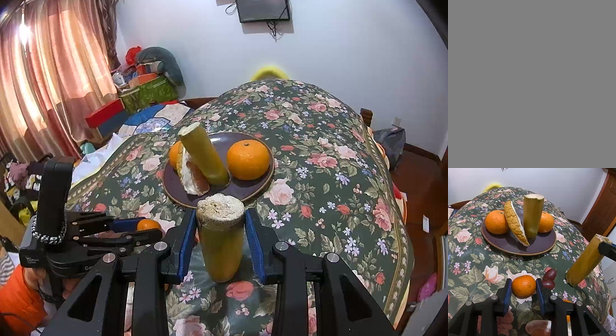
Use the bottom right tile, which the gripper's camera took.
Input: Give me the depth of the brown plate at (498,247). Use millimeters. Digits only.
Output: 155
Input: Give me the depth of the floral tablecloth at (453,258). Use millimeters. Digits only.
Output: 125
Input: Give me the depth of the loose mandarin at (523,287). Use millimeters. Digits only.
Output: 102
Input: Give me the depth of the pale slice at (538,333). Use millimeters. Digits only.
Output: 81
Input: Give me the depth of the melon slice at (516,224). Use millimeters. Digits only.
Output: 144
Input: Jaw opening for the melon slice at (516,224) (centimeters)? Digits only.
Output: 2
